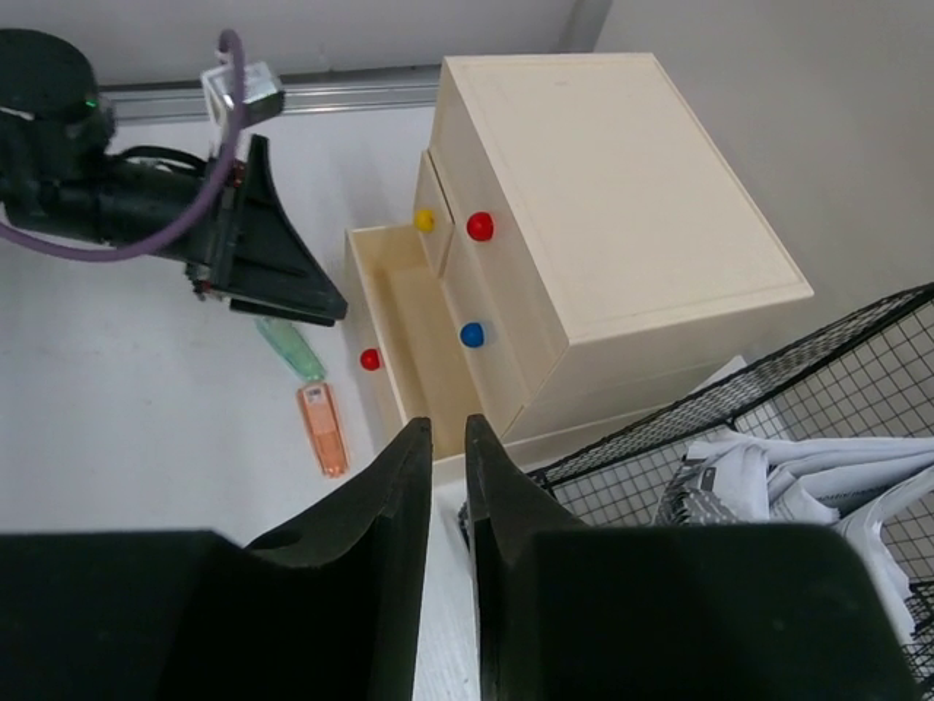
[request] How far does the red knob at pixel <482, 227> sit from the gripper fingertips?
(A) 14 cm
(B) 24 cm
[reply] B
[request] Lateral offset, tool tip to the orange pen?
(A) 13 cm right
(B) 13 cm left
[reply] B
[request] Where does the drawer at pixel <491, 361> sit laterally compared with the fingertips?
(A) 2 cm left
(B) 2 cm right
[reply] B
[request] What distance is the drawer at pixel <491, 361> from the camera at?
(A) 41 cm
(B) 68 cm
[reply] A
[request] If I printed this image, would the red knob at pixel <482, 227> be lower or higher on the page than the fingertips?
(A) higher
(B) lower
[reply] A
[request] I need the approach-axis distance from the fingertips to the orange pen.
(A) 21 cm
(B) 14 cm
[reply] A
